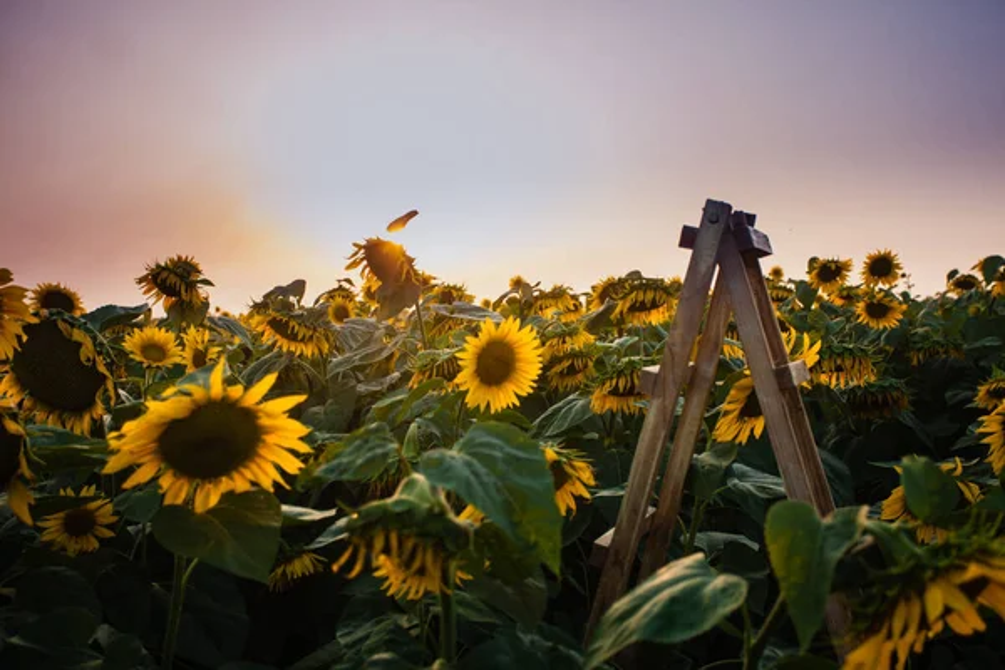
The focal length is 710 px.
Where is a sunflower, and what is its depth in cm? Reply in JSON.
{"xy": [211, 441], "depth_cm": 80.6}
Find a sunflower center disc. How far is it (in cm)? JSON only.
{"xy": [211, 441], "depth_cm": 80.6}
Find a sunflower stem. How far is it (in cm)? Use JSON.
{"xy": [448, 617], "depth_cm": 78.5}
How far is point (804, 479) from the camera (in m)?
1.134
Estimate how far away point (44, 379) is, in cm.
114.0
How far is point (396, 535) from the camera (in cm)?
65.4
